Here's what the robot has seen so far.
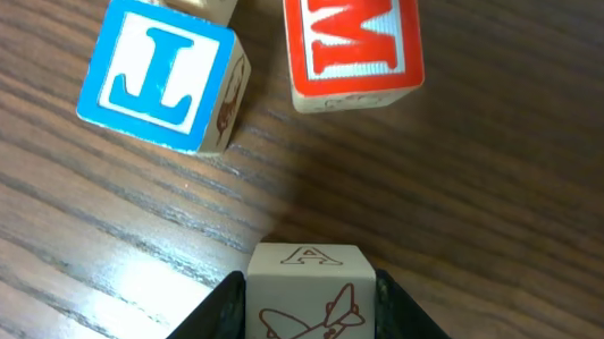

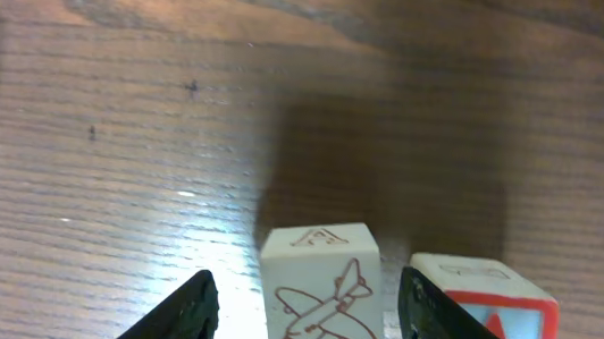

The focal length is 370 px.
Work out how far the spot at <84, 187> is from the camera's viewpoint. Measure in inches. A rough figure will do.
Roughly 5 inches from the viewpoint.
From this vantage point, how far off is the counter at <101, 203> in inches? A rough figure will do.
5 inches, roughly.
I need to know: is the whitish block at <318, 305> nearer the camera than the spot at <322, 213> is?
yes
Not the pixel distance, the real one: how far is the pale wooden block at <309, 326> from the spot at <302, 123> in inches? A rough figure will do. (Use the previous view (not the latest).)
About 2 inches.
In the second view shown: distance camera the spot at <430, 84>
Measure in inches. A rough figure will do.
Looks like 5 inches.
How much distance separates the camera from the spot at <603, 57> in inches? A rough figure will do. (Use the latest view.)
Looks like 4 inches.
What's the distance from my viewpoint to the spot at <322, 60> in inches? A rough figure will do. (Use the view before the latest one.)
The depth is 3 inches.
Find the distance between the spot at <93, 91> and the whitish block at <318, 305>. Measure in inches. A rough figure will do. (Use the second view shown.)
4 inches
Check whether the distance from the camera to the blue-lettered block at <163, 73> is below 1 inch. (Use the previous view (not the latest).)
no
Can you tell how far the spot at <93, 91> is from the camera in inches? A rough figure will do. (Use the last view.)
Around 5 inches.
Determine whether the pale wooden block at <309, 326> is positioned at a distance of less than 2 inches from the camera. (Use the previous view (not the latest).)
no
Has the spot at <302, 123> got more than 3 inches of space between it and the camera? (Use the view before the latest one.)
yes
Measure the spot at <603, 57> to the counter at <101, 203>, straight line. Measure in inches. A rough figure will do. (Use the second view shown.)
Estimated: 7 inches.
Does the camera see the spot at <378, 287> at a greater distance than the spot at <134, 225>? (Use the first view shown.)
no
